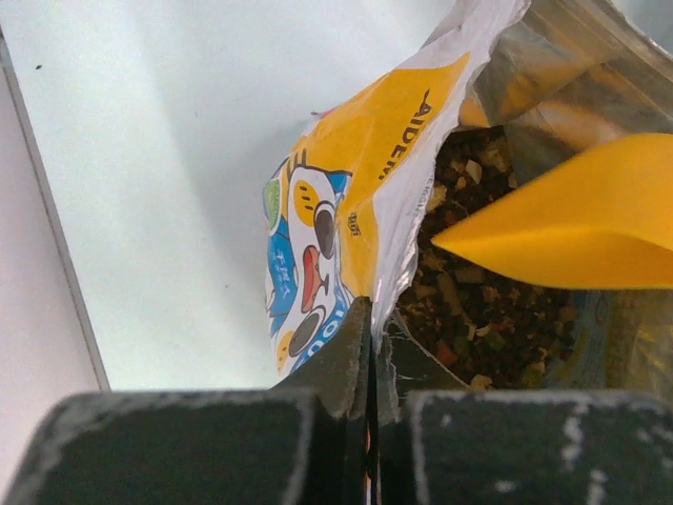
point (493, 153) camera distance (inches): 10.7
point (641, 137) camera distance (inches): 4.9
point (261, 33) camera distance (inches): 16.9
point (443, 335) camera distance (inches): 11.2
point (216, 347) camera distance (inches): 17.2
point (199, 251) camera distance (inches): 17.4
